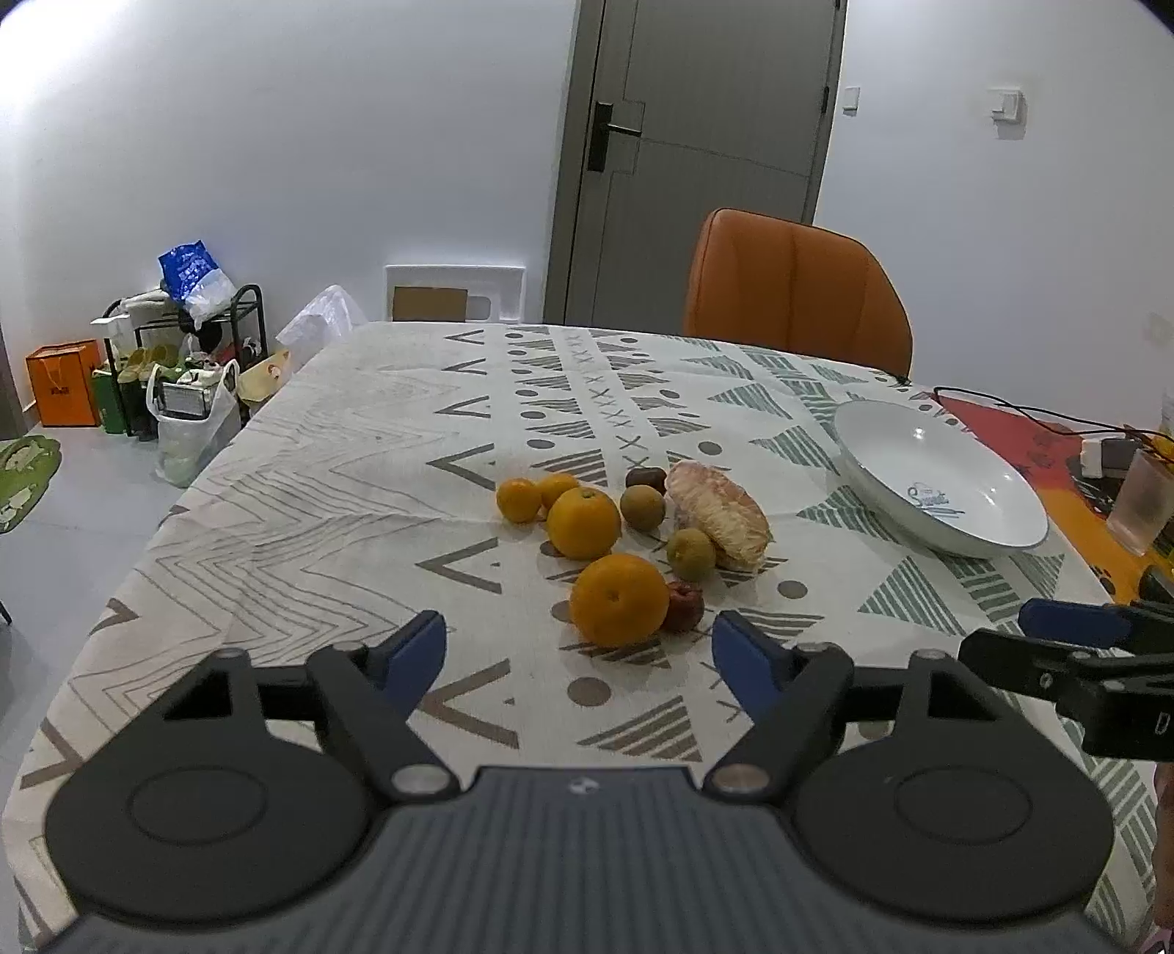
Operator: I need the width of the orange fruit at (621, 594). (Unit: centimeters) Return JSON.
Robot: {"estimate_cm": 4.3}
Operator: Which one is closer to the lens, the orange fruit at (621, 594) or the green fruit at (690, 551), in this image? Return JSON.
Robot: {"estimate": "orange fruit"}
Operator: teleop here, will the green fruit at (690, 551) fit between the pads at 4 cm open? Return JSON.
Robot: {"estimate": true}
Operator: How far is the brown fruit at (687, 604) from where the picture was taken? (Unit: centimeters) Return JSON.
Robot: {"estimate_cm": 24.6}
